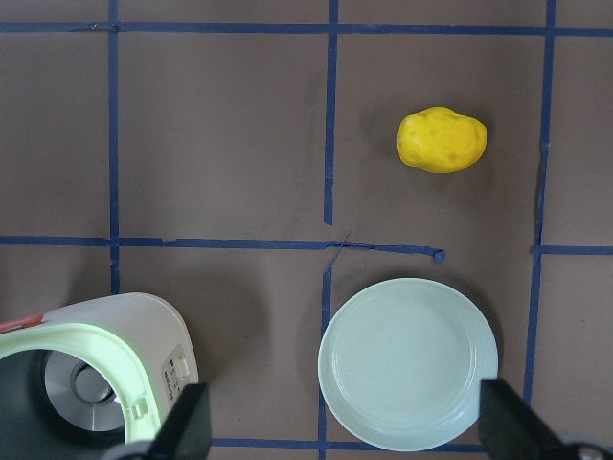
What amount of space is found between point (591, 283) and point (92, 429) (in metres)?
0.573

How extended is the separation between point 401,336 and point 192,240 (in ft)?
0.855

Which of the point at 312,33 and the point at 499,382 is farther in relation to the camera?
the point at 312,33

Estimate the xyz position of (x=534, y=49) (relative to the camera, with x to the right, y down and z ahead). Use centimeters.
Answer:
(24.1, -19.3, 47.8)

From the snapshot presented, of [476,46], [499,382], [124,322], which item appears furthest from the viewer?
[476,46]

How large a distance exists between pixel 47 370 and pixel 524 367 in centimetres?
52.6

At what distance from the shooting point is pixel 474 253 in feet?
1.637

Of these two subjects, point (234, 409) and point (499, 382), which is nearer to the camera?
point (499, 382)

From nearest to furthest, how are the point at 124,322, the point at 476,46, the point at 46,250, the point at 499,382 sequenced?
1. the point at 499,382
2. the point at 124,322
3. the point at 476,46
4. the point at 46,250

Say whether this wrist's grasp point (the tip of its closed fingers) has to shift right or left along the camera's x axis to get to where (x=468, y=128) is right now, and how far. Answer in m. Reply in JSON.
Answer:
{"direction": "right", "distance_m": 0.145}

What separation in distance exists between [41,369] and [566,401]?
1.912 ft

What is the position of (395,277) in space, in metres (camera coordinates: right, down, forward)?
(0.094, 0.057, 0.503)

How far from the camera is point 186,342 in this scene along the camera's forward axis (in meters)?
0.476

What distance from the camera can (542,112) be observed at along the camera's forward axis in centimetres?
48.4

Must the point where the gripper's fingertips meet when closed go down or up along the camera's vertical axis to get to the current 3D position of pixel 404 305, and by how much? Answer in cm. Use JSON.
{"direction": "down", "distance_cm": 2.7}

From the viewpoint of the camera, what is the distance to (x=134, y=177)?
50.0 centimetres

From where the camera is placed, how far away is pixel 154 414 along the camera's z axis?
356 mm

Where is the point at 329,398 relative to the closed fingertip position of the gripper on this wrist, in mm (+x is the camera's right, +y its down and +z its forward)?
(8, 130, 332)

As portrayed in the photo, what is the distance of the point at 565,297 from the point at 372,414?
0.843 ft

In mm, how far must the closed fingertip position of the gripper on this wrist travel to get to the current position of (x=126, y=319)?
293

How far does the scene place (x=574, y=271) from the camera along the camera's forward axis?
0.499 m

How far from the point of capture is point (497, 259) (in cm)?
49.9

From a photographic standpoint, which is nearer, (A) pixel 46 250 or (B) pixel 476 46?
(B) pixel 476 46

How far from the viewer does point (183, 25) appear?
1.587 feet

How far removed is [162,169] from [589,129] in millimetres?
476

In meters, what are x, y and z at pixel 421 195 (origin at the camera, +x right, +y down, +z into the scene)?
(0.122, -0.036, 0.495)

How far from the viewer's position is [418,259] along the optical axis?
0.501 m
